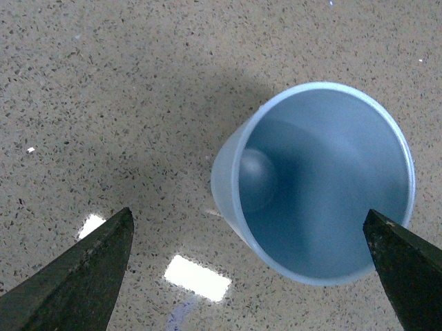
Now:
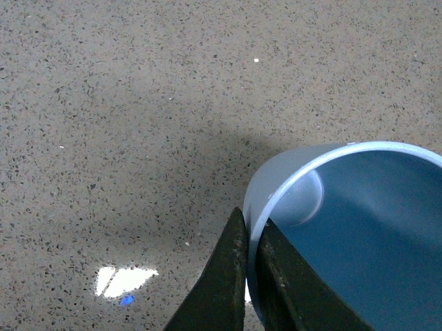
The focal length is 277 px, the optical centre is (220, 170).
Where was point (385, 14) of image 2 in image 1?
out of view
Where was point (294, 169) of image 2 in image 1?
moved
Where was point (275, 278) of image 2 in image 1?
on the gripper
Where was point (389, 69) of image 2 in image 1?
out of view
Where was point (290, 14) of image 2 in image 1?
out of view
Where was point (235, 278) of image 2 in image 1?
on the gripper
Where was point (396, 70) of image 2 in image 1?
out of view
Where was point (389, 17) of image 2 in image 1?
out of view
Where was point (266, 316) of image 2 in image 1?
on the gripper
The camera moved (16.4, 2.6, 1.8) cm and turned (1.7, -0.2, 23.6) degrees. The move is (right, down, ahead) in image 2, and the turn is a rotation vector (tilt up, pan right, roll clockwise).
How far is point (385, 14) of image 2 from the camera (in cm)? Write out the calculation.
Same point in image 1: out of view, so can't triangulate
Estimated depth ≈ 26.8 cm
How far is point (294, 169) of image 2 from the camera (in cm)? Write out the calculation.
Same point in image 1: it moved, so can't triangulate
Estimated depth ≈ 8.2 cm
